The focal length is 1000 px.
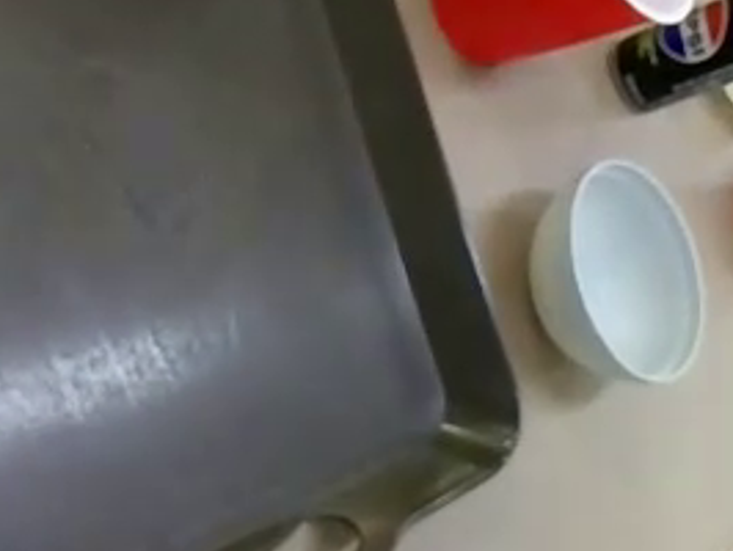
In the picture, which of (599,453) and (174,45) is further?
(599,453)

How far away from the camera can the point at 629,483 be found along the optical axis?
497 millimetres

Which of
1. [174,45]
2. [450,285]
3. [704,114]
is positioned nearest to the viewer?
[174,45]

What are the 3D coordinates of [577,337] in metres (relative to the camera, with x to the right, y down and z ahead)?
(0.097, 0.029, 0.455)

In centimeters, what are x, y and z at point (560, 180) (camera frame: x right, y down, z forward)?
(10.1, -5.0, 51.4)

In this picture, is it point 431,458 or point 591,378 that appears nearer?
point 431,458

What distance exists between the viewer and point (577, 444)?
47.4 cm

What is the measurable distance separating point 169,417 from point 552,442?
20.4 cm

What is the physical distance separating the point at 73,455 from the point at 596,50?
398mm

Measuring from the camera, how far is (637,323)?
1.694 feet

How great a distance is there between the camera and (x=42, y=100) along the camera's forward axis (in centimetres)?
32.5

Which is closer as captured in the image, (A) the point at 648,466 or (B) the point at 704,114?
(A) the point at 648,466

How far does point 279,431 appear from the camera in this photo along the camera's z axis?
1.188 ft

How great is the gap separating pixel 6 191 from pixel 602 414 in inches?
12.38

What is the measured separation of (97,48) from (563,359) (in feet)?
0.88

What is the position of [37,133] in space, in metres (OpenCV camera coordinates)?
(-0.111, -0.046, 0.321)

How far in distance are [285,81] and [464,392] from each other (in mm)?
149

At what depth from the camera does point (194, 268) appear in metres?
0.35

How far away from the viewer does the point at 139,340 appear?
331mm

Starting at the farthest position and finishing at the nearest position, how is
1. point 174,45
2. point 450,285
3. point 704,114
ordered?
point 704,114, point 450,285, point 174,45

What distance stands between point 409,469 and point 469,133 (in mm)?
169

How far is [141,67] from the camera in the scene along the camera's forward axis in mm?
355

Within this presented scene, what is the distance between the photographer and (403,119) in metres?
0.42
